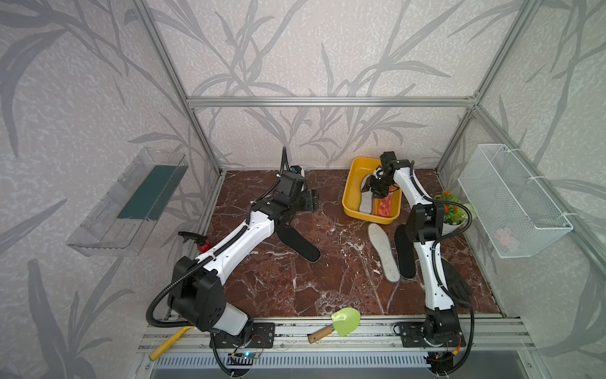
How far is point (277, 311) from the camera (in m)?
0.799
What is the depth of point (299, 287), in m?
0.846
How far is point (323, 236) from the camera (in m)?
0.983
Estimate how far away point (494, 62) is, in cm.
84.5
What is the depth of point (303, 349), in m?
0.726
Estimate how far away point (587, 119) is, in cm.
58.7
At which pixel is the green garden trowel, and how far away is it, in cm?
(346, 321), 77.7 cm
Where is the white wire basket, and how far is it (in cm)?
(525, 223), 61.8 cm
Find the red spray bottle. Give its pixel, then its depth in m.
(187, 236), 0.801 m
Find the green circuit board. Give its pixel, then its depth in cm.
(246, 354), 71.7 cm
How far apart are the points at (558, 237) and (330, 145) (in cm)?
87.0
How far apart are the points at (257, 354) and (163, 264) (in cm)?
46.4
